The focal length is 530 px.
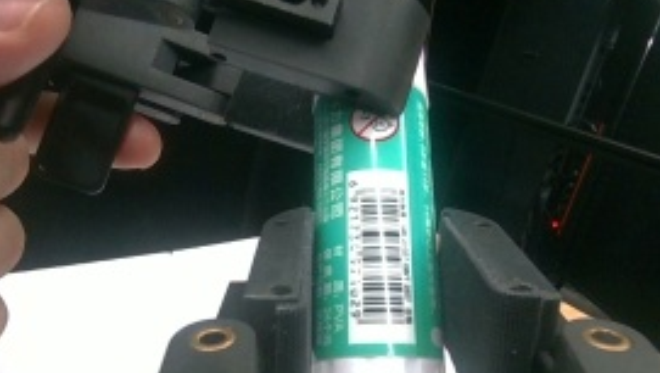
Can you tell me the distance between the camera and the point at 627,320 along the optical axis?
175.9 cm

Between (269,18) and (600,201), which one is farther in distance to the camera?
(600,201)

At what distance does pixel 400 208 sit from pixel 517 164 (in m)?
1.457

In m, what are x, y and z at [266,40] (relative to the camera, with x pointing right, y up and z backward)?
(-0.012, 0.027, -0.100)

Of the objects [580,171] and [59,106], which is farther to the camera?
[580,171]

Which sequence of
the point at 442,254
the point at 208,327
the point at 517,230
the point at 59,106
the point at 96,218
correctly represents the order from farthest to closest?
the point at 517,230 → the point at 96,218 → the point at 59,106 → the point at 442,254 → the point at 208,327

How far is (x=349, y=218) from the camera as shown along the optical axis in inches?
3.40

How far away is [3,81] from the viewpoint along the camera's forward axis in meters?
0.089

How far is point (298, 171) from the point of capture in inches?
57.35

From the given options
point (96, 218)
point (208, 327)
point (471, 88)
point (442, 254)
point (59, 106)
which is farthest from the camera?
point (471, 88)

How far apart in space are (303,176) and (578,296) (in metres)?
1.201

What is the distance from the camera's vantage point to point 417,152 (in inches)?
3.80

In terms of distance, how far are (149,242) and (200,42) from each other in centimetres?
115.4

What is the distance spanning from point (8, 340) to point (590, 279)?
201.1cm

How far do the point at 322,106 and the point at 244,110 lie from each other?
0.043 metres

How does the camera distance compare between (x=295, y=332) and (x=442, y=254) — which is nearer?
(x=295, y=332)

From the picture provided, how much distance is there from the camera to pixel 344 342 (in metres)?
0.081

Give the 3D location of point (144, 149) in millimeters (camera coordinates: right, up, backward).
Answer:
(-50, 10, -142)

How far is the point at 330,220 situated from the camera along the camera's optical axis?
0.088 meters

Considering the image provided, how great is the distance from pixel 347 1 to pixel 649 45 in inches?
81.40

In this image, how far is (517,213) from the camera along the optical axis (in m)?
1.500

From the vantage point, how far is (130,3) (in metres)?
0.097

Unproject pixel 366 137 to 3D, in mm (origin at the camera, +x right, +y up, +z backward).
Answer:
(6, 9, -96)
